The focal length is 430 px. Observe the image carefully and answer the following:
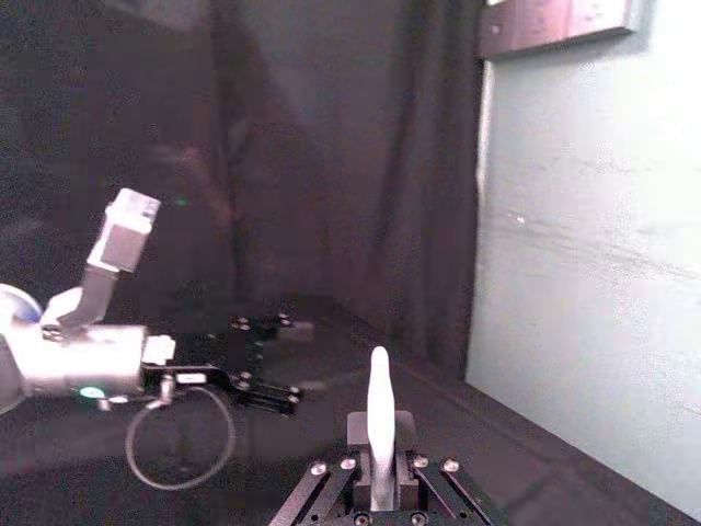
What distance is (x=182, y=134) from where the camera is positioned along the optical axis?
0.741 m

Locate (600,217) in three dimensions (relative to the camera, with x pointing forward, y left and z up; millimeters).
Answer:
(702, -411, 76)

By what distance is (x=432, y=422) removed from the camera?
19.33 inches

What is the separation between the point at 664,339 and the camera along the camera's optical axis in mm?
643

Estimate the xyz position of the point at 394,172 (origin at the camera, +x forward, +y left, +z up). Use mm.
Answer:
(877, -92, 186)

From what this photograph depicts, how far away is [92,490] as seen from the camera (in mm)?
378

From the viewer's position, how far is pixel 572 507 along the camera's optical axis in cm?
37.6

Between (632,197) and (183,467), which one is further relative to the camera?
(632,197)

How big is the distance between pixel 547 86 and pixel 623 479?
2.072ft

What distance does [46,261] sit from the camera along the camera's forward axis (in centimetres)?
71.4

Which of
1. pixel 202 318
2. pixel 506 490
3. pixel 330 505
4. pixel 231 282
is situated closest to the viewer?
pixel 330 505

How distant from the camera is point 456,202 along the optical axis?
2.891ft

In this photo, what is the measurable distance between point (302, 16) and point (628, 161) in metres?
0.594

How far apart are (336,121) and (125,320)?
54.5 cm

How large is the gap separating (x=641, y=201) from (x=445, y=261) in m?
0.369

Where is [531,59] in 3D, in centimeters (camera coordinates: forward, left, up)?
(77.2, -32.8, 36.9)

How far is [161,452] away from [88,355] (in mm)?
146

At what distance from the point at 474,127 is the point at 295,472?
2.351ft

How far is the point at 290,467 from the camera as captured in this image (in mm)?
415

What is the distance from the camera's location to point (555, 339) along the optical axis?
2.604 ft

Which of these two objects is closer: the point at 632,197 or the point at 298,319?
the point at 632,197

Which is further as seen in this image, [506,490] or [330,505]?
[506,490]

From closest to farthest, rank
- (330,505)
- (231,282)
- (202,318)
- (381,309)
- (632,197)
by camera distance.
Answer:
(330,505) → (632,197) → (202,318) → (231,282) → (381,309)
